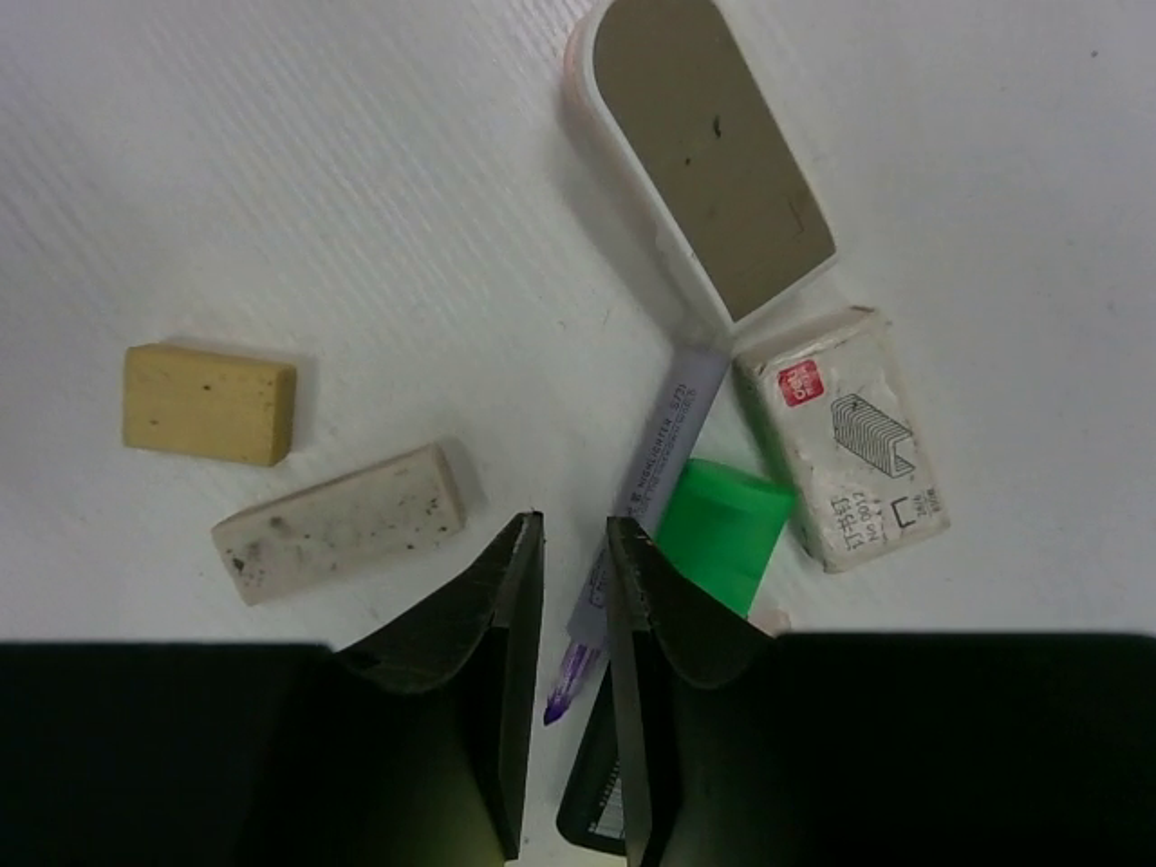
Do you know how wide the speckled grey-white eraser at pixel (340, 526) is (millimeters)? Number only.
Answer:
21
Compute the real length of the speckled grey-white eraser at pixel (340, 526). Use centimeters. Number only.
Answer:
5.9
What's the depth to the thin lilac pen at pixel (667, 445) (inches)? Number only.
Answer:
6.5
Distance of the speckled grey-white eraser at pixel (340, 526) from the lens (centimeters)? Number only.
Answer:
16.1
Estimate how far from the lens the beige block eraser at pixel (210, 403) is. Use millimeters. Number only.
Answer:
152
